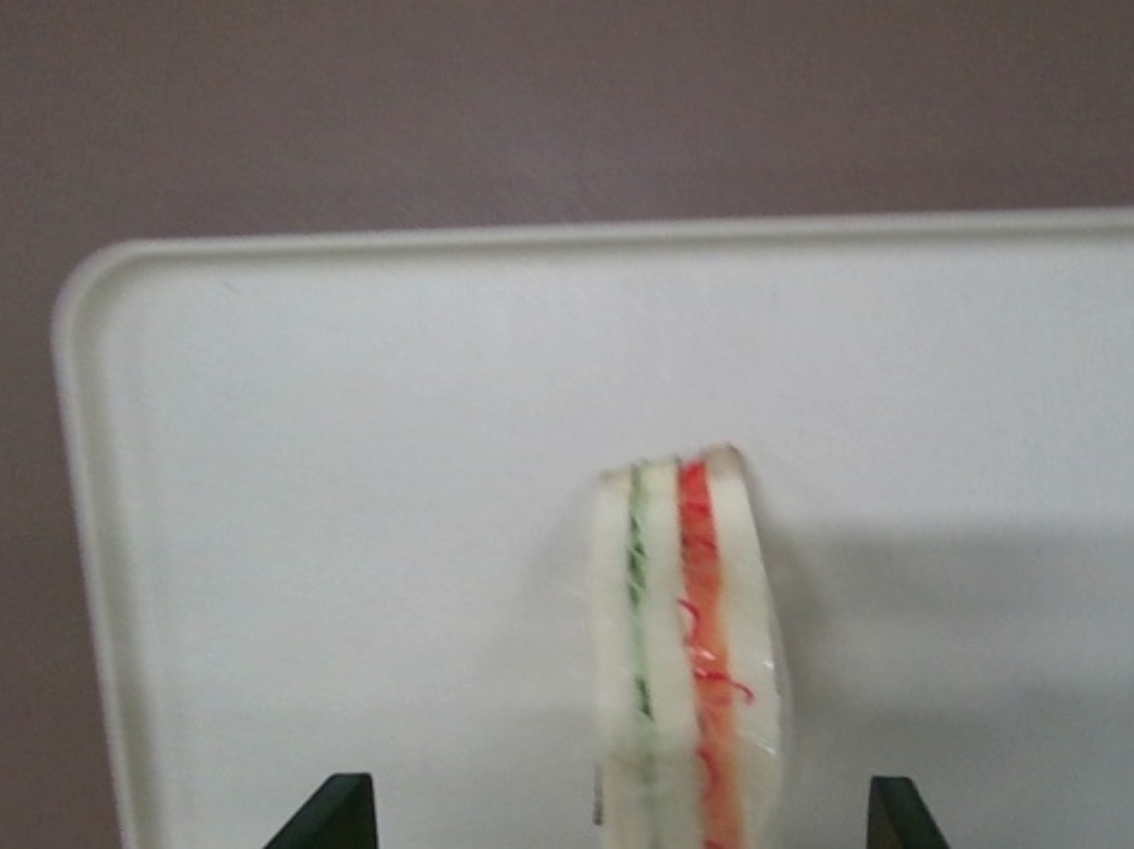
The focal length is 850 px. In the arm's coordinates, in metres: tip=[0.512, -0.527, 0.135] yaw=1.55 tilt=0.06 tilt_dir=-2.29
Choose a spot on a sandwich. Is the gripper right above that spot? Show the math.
Sandwich: pixel (686, 728)
Where the gripper would land: (657, 679)
Offset right in the image ≈ 0.008 m
Offset up in the image ≈ -0.012 m
Image right, in the arm's axes = (cos(yaw), sin(yaw)) = (cos(1.55), sin(1.55)) = (0.021, 1.000)
Image up, in the arm's axes = (-sin(yaw), cos(yaw)) = (-1.000, 0.021)
Move = offset right × image right + offset up × image up = 0.008 × (0.021, 1.000) + (-0.012) × (-1.000, 0.021) = (0.012, 0.008) m
Target = tip + move = (0.512, -0.527) + (0.012, 0.008) = (0.524, -0.519) m
Length of the move = √(0.012² + 0.008²) = 0.014 m
Lined up (within 0.02 m)? 0.014 < 0.02, so yes
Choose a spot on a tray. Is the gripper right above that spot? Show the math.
Tray: pixel (1034, 421)
Where the gripper would land: (657, 679)
Offset right in the image ≈ 0.120 m
Offset up in the image ≈ 0.068 m
Image right, in the arm's axes = (cos(yaw), sin(yaw)) = (cos(1.55), sin(1.55)) = (0.021, 1.000)
Image up, in the arm's axes = (-sin(yaw), cos(yaw)) = (-1.000, 0.021)
Move = offset right × image right + offset up × image up = 0.120 × (0.021, 1.000) + 0.068 × (-1.000, 0.021) = (-0.065, 0.121) m
Target = tip + move = (0.512, -0.527) + (-0.065, 0.121) = (0.447, -0.406) m
Length of the move = √((-0.065)² + 0.121²) = 0.137 m
Lined up (within 0.02 m)? 0.137 ≥ 0.02, so no
